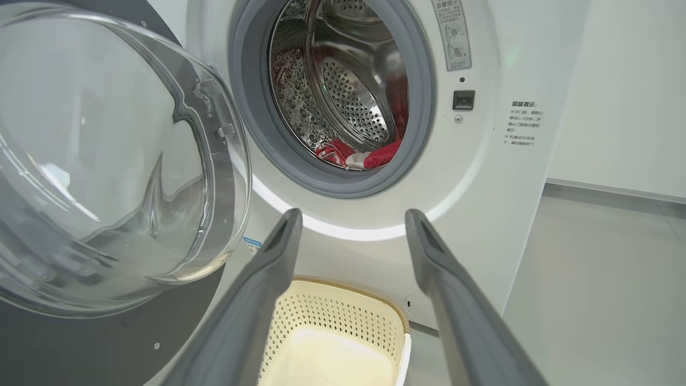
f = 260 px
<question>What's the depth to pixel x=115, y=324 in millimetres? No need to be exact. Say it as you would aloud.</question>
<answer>two hundred twenty-six millimetres</answer>
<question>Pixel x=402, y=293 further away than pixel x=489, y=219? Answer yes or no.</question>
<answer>yes</answer>
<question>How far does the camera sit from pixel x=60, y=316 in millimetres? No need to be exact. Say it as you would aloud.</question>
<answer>one hundred eighty-four millimetres</answer>
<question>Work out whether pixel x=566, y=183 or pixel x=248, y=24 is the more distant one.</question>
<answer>pixel x=566, y=183</answer>
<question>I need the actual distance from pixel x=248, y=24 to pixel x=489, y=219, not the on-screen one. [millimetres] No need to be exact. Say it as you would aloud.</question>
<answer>four hundred one millimetres</answer>
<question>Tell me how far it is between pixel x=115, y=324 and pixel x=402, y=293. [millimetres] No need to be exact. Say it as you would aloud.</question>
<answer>four hundred three millimetres</answer>
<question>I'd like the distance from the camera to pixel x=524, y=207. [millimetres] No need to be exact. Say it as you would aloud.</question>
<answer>two hundred ninety-one millimetres</answer>
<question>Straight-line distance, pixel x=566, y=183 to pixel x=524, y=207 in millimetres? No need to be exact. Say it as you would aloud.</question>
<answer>six hundred sixty-eight millimetres</answer>
